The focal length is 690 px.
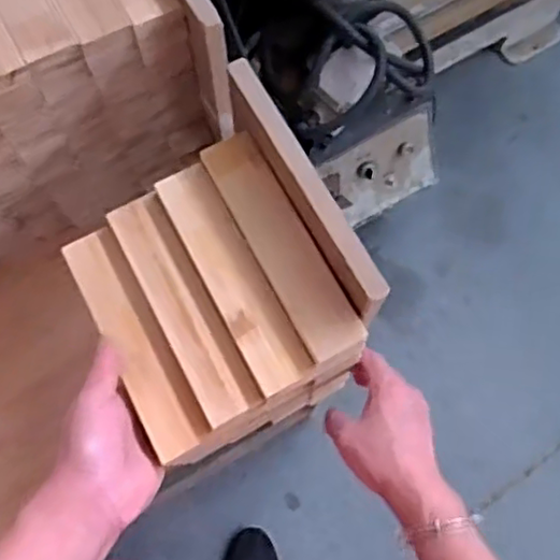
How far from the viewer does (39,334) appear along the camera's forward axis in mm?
761

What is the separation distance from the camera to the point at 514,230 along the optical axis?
1438 millimetres

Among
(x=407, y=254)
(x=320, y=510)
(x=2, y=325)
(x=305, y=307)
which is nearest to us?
(x=305, y=307)

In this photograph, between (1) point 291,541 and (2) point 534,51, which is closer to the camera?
(1) point 291,541

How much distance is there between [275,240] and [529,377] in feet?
3.345

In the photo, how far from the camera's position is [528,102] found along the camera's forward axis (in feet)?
4.968

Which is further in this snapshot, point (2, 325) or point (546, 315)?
point (546, 315)

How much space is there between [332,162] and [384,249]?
322 mm

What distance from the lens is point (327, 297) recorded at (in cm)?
49.6

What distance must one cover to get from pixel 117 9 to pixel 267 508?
1013 millimetres

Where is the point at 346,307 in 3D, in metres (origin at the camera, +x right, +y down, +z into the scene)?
(0.047, 0.019, 0.490)

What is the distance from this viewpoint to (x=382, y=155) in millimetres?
1230

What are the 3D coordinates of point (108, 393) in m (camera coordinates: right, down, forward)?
(-0.117, 0.077, 0.493)

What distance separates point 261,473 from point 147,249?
2.889ft

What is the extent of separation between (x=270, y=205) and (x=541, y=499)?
1060 millimetres

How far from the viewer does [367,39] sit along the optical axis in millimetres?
1036

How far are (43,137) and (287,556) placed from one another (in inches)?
37.58

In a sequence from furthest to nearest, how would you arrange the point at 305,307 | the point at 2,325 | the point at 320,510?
1. the point at 320,510
2. the point at 2,325
3. the point at 305,307

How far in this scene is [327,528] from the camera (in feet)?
4.215

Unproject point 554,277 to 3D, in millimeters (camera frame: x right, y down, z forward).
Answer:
(568, -4, 1405)

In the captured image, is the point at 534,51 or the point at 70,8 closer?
the point at 70,8

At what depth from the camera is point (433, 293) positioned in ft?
4.718

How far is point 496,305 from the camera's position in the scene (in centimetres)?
141.6
